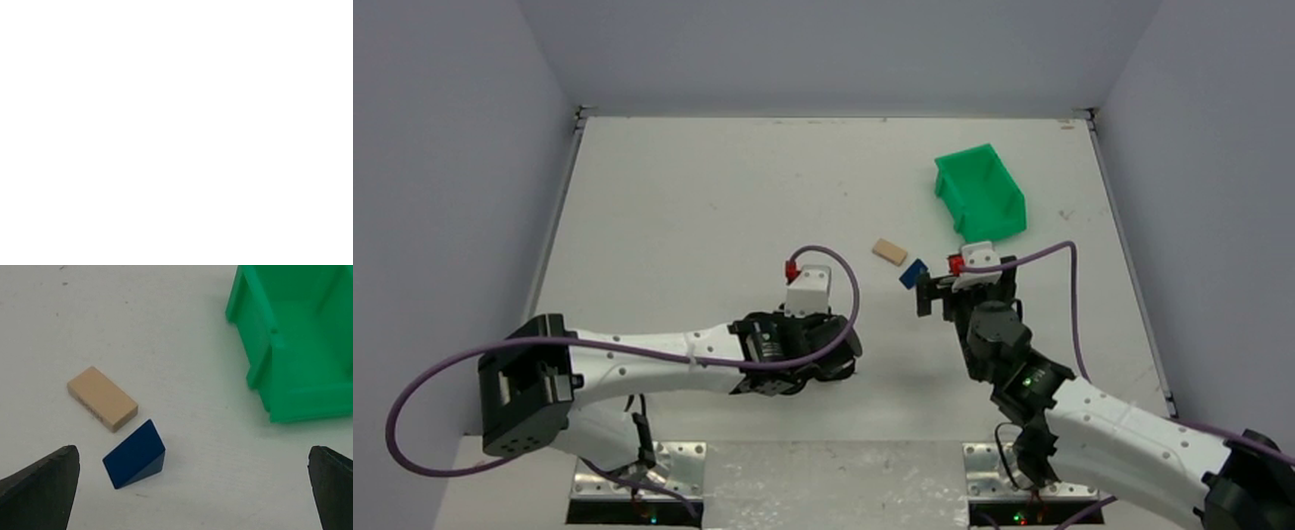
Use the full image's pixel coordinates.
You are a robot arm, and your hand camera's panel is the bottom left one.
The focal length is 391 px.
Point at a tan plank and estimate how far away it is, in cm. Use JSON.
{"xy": [103, 397], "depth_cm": 33.0}
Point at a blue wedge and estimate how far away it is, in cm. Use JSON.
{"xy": [134, 455], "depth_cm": 29.6}
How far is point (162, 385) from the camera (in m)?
0.36
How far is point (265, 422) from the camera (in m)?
0.36
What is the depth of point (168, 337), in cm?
39.5
